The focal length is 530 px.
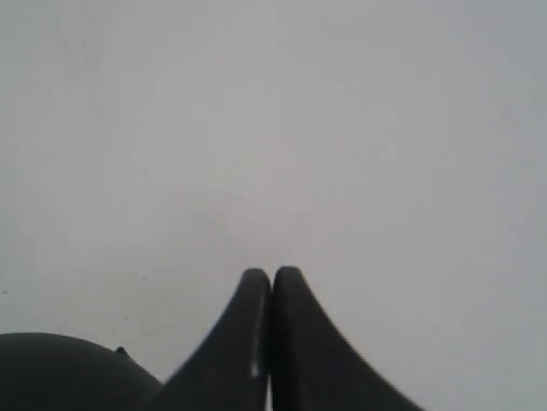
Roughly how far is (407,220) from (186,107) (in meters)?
0.293

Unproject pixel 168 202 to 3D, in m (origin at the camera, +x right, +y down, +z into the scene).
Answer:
(-0.131, -0.004, 0.662)

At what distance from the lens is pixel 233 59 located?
23.90 inches

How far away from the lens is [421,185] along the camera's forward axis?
0.605 m

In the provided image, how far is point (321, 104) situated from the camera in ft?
1.979

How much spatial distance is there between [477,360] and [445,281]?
10.2 centimetres

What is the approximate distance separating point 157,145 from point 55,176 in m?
0.144

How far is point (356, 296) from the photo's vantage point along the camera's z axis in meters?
0.648

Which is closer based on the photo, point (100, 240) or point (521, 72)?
point (521, 72)

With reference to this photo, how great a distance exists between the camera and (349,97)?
0.596 m

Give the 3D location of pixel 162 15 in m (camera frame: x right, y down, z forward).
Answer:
(-0.130, -0.222, 0.609)

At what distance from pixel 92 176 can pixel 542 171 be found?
52.8cm

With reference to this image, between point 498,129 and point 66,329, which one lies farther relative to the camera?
point 66,329

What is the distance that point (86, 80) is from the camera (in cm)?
64.2

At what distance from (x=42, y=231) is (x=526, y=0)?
639 mm

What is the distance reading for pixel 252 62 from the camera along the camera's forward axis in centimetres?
60.5

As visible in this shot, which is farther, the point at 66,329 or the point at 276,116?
the point at 66,329

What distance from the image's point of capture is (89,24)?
0.624 m

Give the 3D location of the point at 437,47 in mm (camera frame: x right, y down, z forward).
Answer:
(180, -172, 570)

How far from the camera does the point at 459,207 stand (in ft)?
1.980

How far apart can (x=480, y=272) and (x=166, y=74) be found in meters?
0.432
